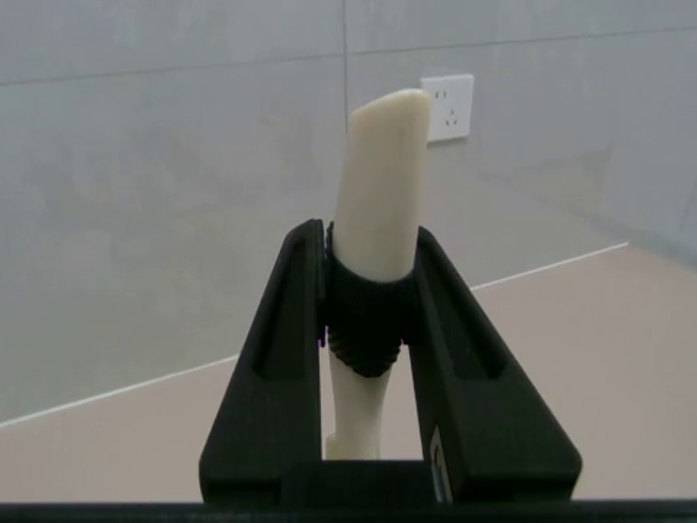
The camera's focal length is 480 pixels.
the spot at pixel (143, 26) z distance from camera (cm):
42.3
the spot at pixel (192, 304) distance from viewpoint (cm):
58.3
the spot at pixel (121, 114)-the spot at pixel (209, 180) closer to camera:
spot at pixel (121, 114)
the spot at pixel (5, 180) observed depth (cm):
42.4
